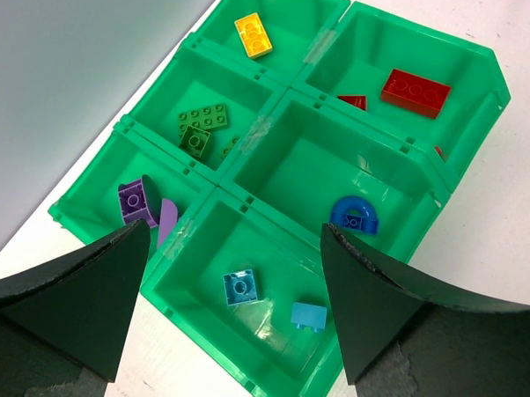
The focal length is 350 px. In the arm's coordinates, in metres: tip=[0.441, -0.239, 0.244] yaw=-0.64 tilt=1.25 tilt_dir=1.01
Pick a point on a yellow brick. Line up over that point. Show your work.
Yellow brick: at (253, 35)
Spot straight below the gripper: (292, 280)
Error right in the picture ≈ -0.039 m
Error up in the picture ≈ 0.305 m
Picture right, in the arm's axes = (cos(yaw), sin(yaw)) = (cos(-0.64), sin(-0.64)) = (0.802, -0.597)
Picture up, in the arm's axes = (-sin(yaw), cos(yaw)) = (0.597, 0.802)
Move = error right × picture right + error up × picture up = -0.039 × (0.802, -0.597) + 0.305 × (0.597, 0.802) = (0.151, 0.268) m
New position = tip + move = (0.441, -0.239) + (0.151, 0.268) = (0.592, 0.029) m
Distance to move = √(0.151² + 0.268²) = 0.308 m
Lined up before the move (within 0.02 m)? 0.308 ≥ 0.02, so no
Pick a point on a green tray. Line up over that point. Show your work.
Green tray: at (275, 357)
Spot straight below the gripper: (292, 280)
Error right in the picture ≈ -0.019 m
Error up in the picture ≈ -0.074 m
Picture right, in the arm's axes = (cos(yaw), sin(yaw)) = (cos(-0.64), sin(-0.64)) = (0.802, -0.597)
Picture up, in the arm's axes = (-sin(yaw), cos(yaw)) = (0.597, 0.802)
Move = error right × picture right + error up × picture up = -0.019 × (0.802, -0.597) + (-0.074) × (0.597, 0.802) = (-0.059, -0.048) m
New position = tip + move = (0.441, -0.239) + (-0.059, -0.048) = (0.382, -0.287) m
Distance to move = √((-0.059)² + (-0.048)²) = 0.076 m
Lined up before the move (within 0.02 m)? 0.076 ≥ 0.02, so no
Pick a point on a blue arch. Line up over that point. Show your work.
Blue arch: at (366, 223)
Spot straight below the gripper: (292, 280)
Error right in the picture ≈ 0.078 m
Error up in the picture ≈ 0.054 m
Picture right, in the arm's axes = (cos(yaw), sin(yaw)) = (cos(-0.64), sin(-0.64)) = (0.802, -0.597)
Picture up, in the arm's axes = (-sin(yaw), cos(yaw)) = (0.597, 0.802)
Move = error right × picture right + error up × picture up = 0.078 × (0.802, -0.597) + 0.054 × (0.597, 0.802) = (0.095, -0.003) m
New position = tip + move = (0.441, -0.239) + (0.095, -0.003) = (0.536, -0.242) m
Distance to move = √(0.095² + (-0.003)²) = 0.095 m
Lined up before the move (within 0.02 m)? 0.095 ≥ 0.02, so no
